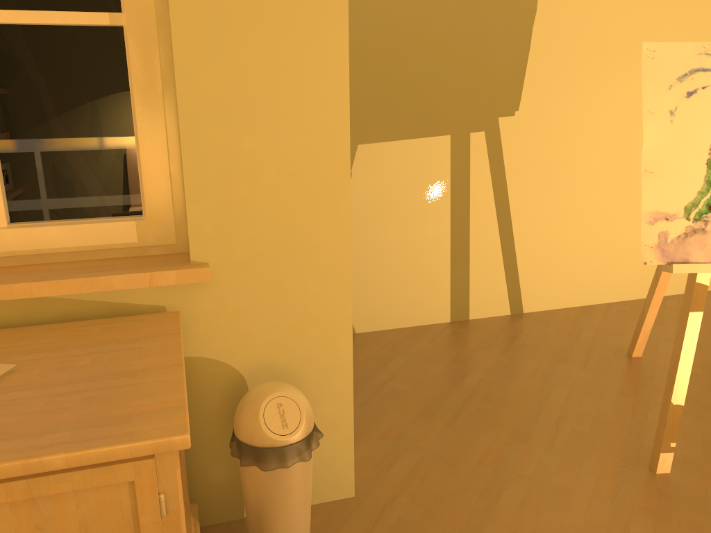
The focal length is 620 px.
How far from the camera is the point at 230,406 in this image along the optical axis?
1.83 m

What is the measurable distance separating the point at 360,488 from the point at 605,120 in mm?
2610

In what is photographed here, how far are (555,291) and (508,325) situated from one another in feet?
1.48

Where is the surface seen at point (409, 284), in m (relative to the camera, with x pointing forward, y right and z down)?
(3.47, 0.30, 0.10)

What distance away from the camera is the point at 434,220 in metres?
3.42

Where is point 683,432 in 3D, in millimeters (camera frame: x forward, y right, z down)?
(2410, 1284, 648)

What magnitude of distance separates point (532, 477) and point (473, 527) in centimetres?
36

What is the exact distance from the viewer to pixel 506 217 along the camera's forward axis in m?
3.54

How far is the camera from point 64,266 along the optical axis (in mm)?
1681

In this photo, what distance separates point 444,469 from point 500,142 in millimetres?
1931

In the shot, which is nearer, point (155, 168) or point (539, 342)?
point (155, 168)

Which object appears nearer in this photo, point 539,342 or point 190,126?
point 190,126

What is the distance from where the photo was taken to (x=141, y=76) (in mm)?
1654

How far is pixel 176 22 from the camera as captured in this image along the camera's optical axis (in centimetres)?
153

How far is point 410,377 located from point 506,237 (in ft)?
3.76

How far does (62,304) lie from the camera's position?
5.32 ft

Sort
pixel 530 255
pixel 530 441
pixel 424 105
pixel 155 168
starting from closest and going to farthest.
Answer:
pixel 155 168, pixel 530 441, pixel 424 105, pixel 530 255

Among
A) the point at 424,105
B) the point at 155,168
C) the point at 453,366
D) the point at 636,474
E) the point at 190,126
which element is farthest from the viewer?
the point at 424,105

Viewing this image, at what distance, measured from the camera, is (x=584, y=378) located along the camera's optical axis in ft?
9.42

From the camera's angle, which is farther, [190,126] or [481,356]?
[481,356]

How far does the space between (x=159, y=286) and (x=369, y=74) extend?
6.09 ft

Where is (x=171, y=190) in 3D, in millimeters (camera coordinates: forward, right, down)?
(1752, -523, -216)

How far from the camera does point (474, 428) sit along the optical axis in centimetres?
245
